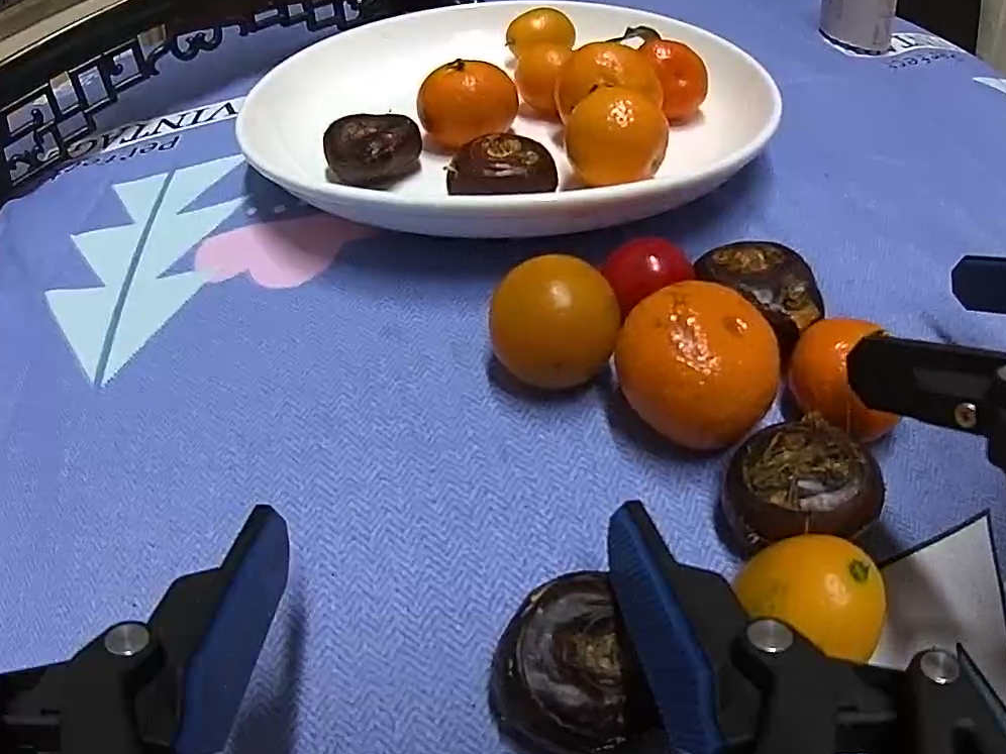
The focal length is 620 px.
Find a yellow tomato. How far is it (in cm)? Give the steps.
Location: (555, 322)
Endpoints: (544, 391), (564, 255)
Size in pixels = √((564 − 544)² + (391 − 255)²) = 137 px
True size ≈ 3.8 cm
Depth = focal length × true size / size in pixels = 620 × 3.8 / 137 = 17.2 cm
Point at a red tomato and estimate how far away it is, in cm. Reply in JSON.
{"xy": [647, 270], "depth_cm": 17.6}
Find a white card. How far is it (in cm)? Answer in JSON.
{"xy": [948, 586], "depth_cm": 11.7}
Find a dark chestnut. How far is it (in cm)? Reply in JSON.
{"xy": [567, 667], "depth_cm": 10.4}
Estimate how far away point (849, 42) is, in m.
0.373
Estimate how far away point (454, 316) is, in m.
0.205
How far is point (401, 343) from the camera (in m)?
0.199
